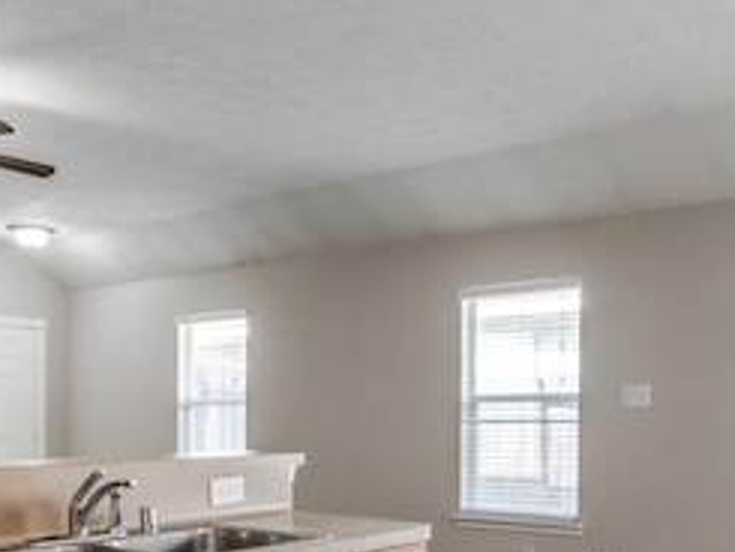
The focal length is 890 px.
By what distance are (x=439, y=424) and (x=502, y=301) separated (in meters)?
0.96

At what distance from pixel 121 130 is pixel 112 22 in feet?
5.12

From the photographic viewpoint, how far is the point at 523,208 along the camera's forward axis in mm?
5721

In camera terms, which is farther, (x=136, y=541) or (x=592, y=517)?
(x=592, y=517)

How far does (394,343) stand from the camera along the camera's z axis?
255 inches

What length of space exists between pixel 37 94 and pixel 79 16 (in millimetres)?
1082

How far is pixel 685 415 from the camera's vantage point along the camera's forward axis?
4.90m

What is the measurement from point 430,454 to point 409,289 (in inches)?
46.7

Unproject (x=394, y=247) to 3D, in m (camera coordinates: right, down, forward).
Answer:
(0.23, -0.18, 6.57)

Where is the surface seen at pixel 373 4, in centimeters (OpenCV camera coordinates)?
(5, -100, 354)

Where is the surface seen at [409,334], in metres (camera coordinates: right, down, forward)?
(0.33, 0.43, 6.38)

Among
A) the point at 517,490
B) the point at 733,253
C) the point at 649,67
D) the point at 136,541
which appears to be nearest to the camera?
the point at 136,541

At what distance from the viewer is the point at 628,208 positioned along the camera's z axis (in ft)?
17.4

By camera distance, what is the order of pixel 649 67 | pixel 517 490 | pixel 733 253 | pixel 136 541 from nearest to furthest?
1. pixel 136 541
2. pixel 649 67
3. pixel 733 253
4. pixel 517 490

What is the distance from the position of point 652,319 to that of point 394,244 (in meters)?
2.12

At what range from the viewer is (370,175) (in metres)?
6.12

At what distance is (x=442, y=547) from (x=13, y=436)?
4.63 meters

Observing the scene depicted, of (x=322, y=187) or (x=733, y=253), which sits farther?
(x=322, y=187)

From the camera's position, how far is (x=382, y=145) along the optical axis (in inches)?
213

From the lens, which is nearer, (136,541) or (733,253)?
(136,541)

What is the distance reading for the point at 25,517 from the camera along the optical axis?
8.18 ft

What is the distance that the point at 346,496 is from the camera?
661 centimetres

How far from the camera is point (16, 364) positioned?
8796 millimetres
